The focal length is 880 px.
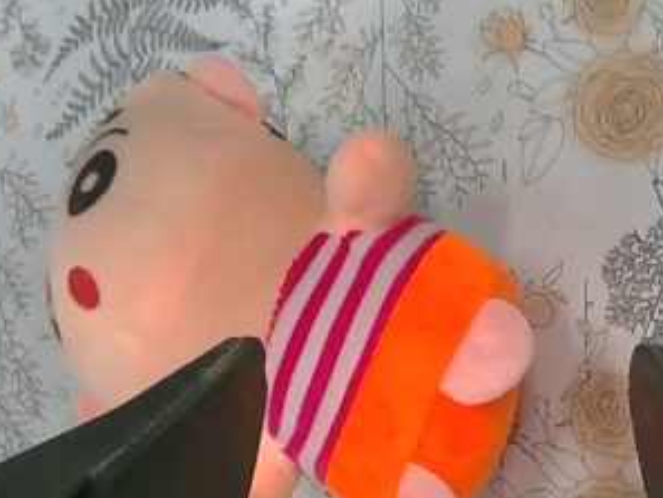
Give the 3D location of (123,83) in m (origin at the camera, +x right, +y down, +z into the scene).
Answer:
(-0.091, -0.074, 0.408)

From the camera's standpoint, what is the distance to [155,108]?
281 millimetres

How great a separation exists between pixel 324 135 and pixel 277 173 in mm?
83

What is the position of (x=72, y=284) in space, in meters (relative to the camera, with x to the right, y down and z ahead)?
(-0.076, 0.011, 0.272)

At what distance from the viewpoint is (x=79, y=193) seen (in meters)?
0.279

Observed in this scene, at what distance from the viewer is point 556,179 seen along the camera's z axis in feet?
0.991

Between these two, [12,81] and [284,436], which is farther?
[12,81]

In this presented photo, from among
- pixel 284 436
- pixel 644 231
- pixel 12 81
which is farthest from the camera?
pixel 12 81

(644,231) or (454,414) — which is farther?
(644,231)

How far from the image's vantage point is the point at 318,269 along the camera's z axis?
10.30 inches

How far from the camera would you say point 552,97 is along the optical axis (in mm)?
308

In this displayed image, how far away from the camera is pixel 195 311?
0.259 metres

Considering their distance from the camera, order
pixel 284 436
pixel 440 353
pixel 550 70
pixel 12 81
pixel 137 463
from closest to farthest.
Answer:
1. pixel 137 463
2. pixel 440 353
3. pixel 284 436
4. pixel 550 70
5. pixel 12 81

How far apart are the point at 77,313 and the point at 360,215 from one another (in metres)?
0.089

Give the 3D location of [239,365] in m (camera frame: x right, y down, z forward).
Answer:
(-0.014, 0.018, 0.137)

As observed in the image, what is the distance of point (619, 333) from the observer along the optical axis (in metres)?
0.282

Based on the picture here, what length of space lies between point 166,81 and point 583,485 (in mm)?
189

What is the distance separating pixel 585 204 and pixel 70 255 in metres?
0.167

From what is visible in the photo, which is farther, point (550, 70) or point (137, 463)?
point (550, 70)

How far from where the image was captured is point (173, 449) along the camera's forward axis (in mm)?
104

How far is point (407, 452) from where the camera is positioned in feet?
0.804

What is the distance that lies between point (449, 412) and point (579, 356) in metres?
0.068

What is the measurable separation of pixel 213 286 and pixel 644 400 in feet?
0.498
